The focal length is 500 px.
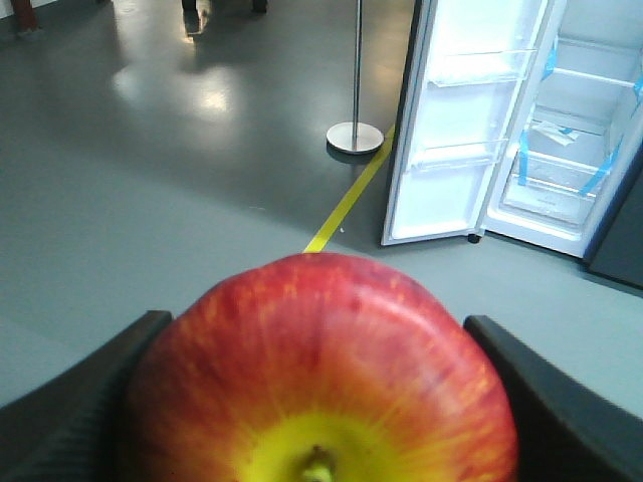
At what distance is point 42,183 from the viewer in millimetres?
2080

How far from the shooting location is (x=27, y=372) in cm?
139.1

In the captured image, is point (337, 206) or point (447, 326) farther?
point (337, 206)

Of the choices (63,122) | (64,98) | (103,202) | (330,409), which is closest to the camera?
(330,409)

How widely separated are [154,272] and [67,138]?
1.080m

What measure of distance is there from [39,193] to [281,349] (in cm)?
225.6

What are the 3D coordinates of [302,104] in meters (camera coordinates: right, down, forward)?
(-0.093, -0.659, 2.711)

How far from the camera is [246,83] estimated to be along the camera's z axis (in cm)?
289.1

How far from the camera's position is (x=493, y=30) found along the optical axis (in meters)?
1.309

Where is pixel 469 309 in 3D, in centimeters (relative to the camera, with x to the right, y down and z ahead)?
(48.5, 27.4, 160.9)

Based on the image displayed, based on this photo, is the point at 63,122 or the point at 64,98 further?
the point at 64,98

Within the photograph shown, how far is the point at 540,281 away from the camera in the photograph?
5.647ft

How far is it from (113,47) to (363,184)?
2111 millimetres

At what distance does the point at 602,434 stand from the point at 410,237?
1703 mm

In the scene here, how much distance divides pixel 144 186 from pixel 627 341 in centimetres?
184.5

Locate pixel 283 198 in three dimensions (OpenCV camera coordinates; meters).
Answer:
(-0.149, -0.112, 2.046)

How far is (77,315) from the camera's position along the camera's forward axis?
1.547m

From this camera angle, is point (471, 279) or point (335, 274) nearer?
point (335, 274)

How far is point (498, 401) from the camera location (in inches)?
3.48

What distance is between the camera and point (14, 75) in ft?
9.349

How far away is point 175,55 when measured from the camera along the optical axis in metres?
3.170

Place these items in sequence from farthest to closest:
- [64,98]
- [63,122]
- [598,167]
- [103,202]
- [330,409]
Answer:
[64,98]
[63,122]
[103,202]
[598,167]
[330,409]

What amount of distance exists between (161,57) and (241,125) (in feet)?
3.346
